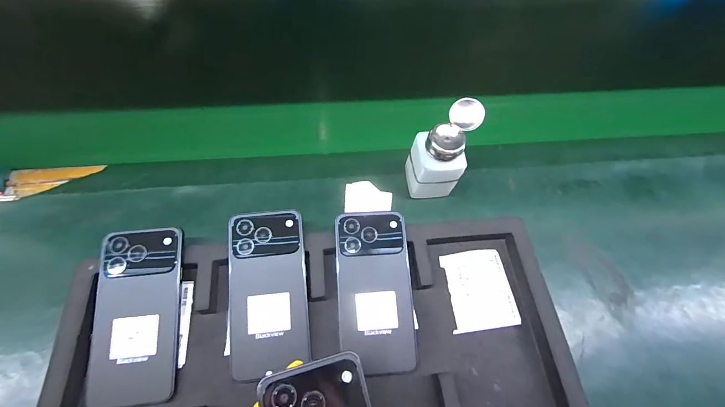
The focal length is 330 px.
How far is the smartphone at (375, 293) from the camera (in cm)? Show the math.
Opposite edges: (372, 212), (378, 375)
Physical span parallel to the image plane ≈ 16.8 cm
Apparent span = sqrt((378 - 372)^2 + (375 - 212)^2) = 163 px
Depth = focal length * physical span / apparent span = 330 * 16.8 / 163 = 34.0 cm
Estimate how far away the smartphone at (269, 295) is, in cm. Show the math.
Opposite edges: (253, 213), (262, 377)
Physical span parallel to the image plane ≈ 16.6 cm
Apparent span = sqrt((262 - 253)^2 + (377 - 213)^2) = 164 px
Depth = focal length * physical span / apparent span = 330 * 16.6 / 164 = 33.4 cm
